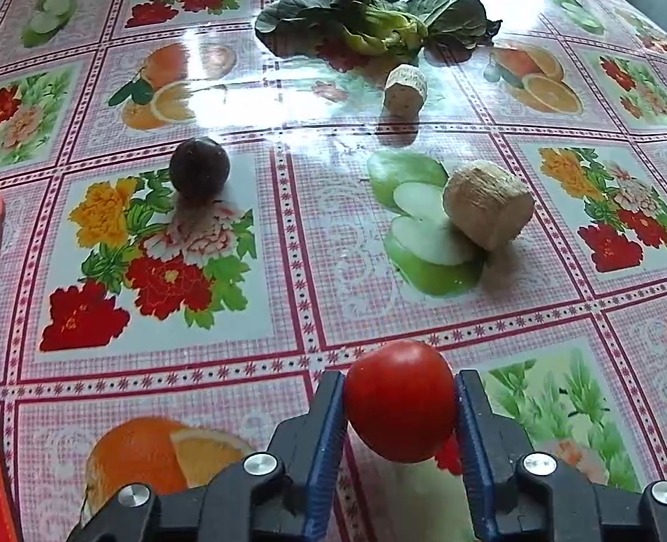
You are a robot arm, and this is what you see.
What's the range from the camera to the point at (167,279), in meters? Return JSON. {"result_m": 0.163}
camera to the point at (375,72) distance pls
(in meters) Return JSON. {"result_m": 0.253}
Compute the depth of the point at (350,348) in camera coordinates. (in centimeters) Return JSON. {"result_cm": 15.1}
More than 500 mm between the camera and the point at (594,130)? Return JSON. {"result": false}
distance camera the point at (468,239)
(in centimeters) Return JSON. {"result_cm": 18.3}
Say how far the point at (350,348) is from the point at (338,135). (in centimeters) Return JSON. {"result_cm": 11.8}
